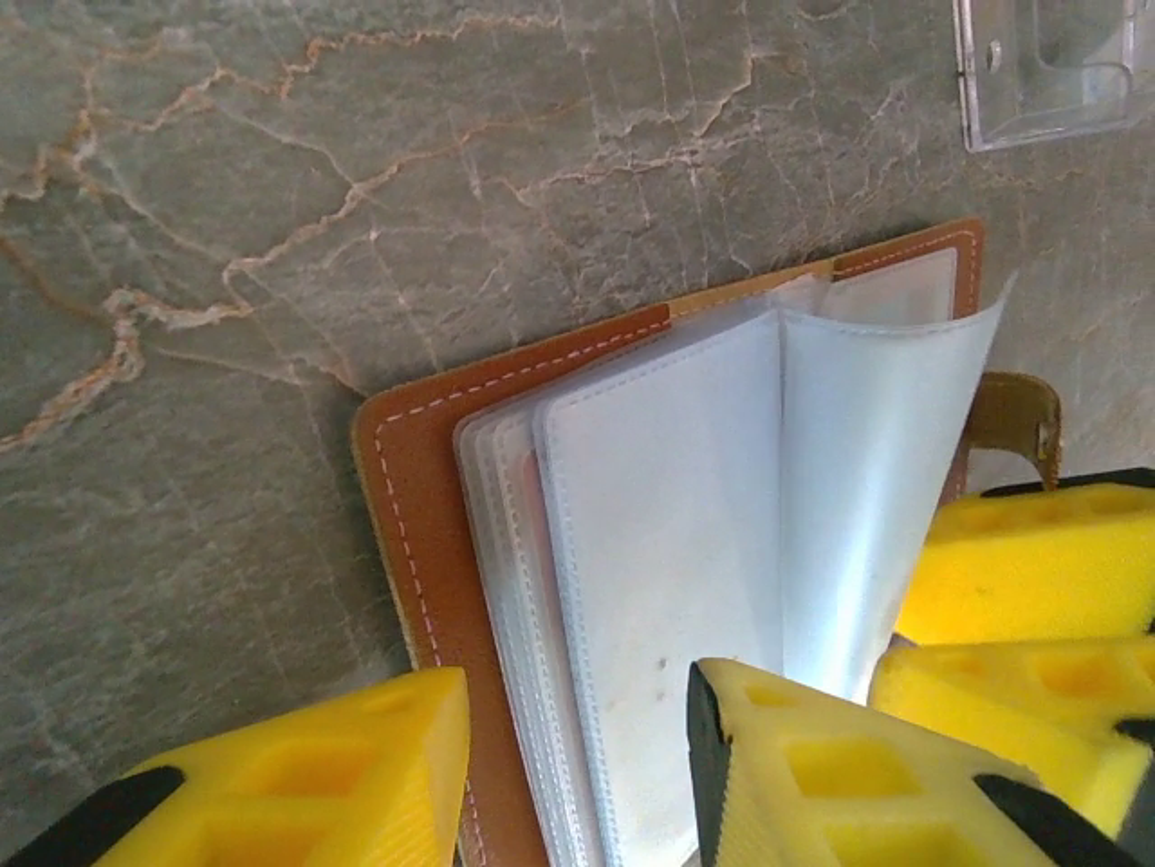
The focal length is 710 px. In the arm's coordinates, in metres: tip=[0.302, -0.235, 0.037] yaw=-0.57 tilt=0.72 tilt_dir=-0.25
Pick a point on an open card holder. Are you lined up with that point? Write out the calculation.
Open card holder: pixel (425, 524)
Where the gripper would land if it went straight down: (533, 666)
Gap right in the image ≈ -0.012 m
Gap up in the image ≈ 0.023 m
Image right, in the arm's axes = (cos(yaw), sin(yaw)) = (cos(-0.57), sin(-0.57)) = (0.842, -0.540)
Image up, in the arm's axes = (-sin(yaw), cos(yaw)) = (0.540, 0.842)
Move = gap right · image right + gap up · image up = -0.012 · (0.842, -0.540) + 0.023 · (0.540, 0.842) = (0.002, 0.026) m
New position = tip + move = (0.302, -0.235) + (0.002, 0.026) = (0.304, -0.209) m
Distance to move = √(0.002² + 0.026²) = 0.026 m
Lined up (within 0.02 m)? 0.026 ≥ 0.02, so no
